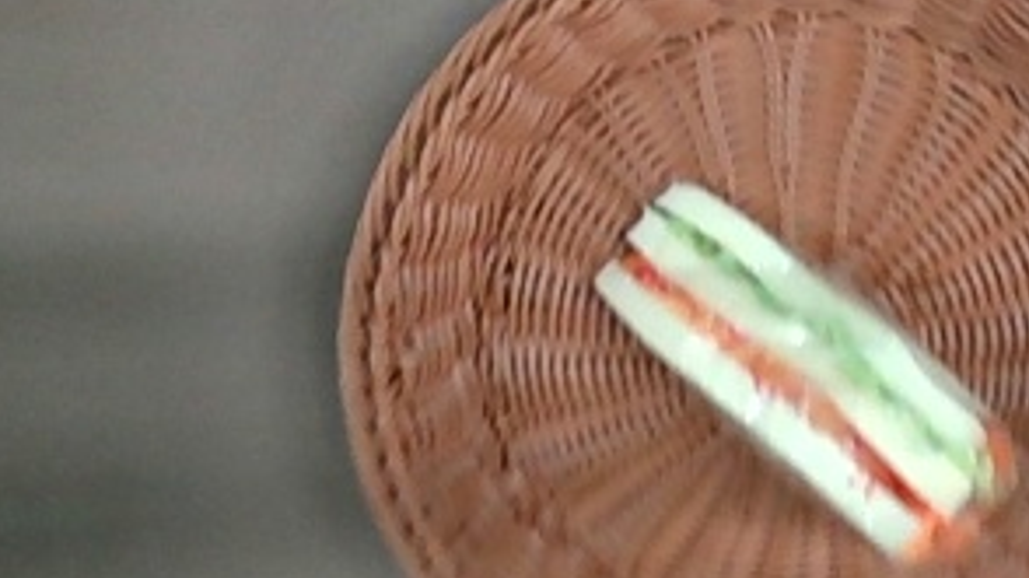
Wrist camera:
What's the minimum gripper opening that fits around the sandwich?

A gripper closing on the sandwich needs an opening of about 5.0 cm.

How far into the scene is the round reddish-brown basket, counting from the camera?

The distance from the camera to the round reddish-brown basket comes out to 48.4 cm.

